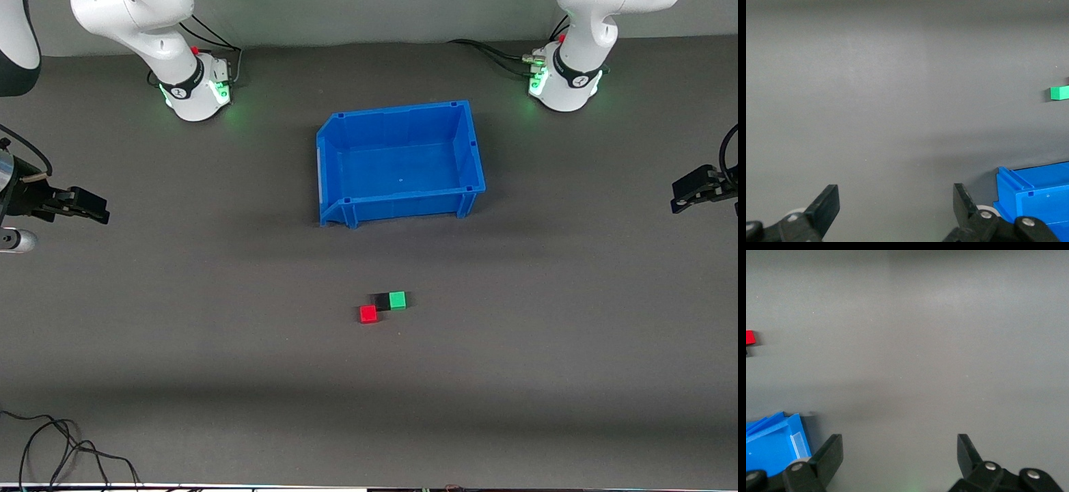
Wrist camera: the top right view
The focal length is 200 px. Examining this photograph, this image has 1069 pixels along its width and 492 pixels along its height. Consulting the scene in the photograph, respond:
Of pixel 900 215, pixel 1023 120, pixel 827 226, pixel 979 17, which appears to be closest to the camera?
pixel 827 226

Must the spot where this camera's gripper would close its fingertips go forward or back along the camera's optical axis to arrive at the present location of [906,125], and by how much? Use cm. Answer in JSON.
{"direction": "forward", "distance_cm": 41.5}

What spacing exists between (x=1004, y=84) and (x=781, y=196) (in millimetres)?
764

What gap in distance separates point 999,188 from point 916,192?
0.832 ft

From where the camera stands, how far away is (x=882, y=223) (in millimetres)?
630

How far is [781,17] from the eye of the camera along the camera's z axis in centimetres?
52.7

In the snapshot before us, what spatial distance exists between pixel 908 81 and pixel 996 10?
1.005 feet

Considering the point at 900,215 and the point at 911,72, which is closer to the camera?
the point at 911,72

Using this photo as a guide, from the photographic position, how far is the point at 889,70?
1.813ft

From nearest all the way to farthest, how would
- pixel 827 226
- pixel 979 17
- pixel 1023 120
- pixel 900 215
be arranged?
pixel 827 226, pixel 979 17, pixel 1023 120, pixel 900 215

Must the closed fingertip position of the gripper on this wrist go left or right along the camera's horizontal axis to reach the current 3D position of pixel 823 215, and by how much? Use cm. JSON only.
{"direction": "left", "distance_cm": 4.4}

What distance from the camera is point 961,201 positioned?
12.5 centimetres

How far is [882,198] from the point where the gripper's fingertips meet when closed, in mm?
489

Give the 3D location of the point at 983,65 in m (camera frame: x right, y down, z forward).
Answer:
(0.209, -0.164, 0.551)

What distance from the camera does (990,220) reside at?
100mm

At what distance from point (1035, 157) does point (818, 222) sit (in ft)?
2.144

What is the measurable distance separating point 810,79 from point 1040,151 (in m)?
0.717

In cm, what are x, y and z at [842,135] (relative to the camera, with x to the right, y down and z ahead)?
(-19.8, 3.8, 58.3)

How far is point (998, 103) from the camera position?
56.9cm

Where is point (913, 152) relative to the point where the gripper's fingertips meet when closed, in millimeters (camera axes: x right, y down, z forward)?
(25, 28, 428)

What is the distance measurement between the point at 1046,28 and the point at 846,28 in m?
0.552

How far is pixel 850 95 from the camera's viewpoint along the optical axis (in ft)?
1.847

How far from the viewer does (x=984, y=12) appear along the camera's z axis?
52.9cm

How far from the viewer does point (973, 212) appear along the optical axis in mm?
111

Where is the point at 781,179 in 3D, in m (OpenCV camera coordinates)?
(-0.398, 0.175, 0.603)

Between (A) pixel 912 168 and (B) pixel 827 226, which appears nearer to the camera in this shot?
(B) pixel 827 226
